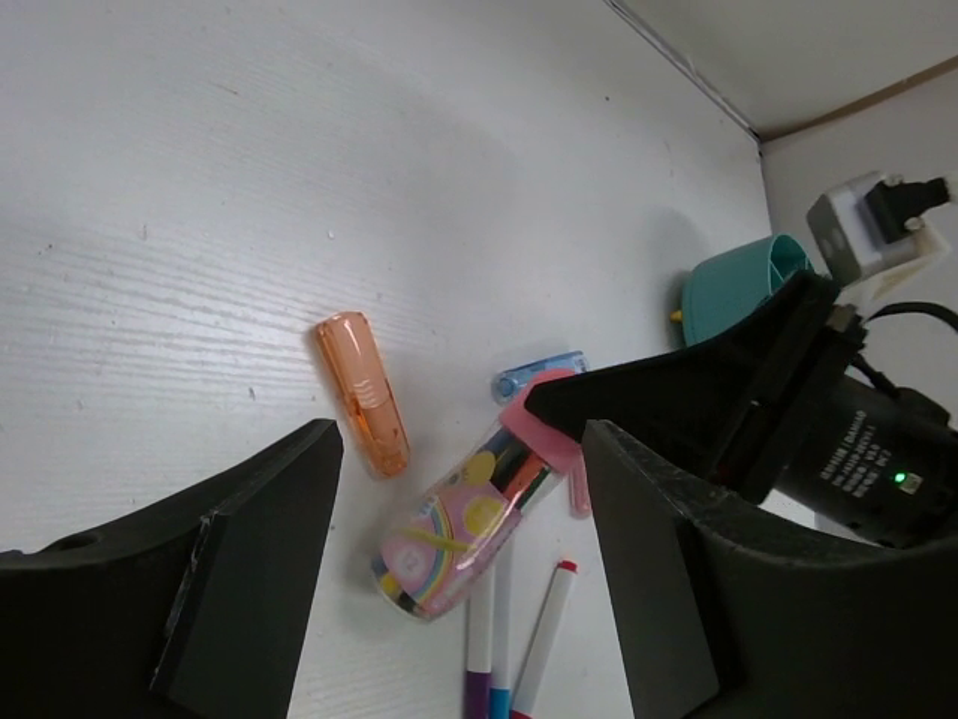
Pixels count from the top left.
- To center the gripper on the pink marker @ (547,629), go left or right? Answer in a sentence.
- Relative to the end effector, the pink marker @ (547,629) falls on the right.
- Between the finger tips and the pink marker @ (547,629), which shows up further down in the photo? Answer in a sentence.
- In the photo, the pink marker @ (547,629) appears further down.
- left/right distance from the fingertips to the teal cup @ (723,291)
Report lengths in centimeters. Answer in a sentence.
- The side offset from the fingertips to the teal cup @ (723,291) works out to 20.9 centimeters to the right.
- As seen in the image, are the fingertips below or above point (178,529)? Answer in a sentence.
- The fingertips appear above point (178,529) in the image.
